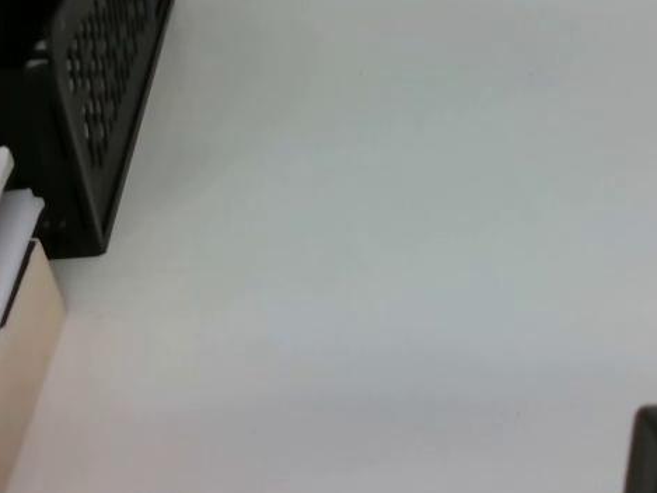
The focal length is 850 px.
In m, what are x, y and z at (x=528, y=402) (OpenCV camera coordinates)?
(0.074, 0.058, 0.314)

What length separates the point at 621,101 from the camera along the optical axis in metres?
0.464

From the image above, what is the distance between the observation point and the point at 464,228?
15.28 inches

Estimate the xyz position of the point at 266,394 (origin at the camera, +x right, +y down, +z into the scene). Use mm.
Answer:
(-23, 56, 321)

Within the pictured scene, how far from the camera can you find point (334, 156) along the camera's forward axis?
1.424 feet

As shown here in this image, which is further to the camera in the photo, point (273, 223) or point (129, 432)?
point (273, 223)

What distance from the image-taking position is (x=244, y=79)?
0.493 metres

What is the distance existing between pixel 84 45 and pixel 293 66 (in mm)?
159

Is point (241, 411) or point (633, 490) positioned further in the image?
point (241, 411)

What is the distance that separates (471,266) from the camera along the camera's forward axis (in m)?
0.369

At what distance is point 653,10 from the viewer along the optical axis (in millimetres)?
540

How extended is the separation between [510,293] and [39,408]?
191 millimetres

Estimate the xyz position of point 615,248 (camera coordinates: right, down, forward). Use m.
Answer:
(0.128, 0.001, 0.375)

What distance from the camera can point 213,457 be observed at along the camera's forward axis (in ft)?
0.990

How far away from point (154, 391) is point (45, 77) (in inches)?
4.92

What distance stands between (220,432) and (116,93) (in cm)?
19.1

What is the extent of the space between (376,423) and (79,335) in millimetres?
127

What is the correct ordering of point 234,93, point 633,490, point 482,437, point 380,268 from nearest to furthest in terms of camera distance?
point 633,490, point 482,437, point 380,268, point 234,93

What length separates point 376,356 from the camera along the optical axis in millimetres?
333

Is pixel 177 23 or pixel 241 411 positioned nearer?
pixel 241 411

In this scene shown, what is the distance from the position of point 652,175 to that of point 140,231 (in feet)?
0.811

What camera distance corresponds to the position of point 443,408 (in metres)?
0.314

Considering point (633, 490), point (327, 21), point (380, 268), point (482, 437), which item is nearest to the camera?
point (633, 490)
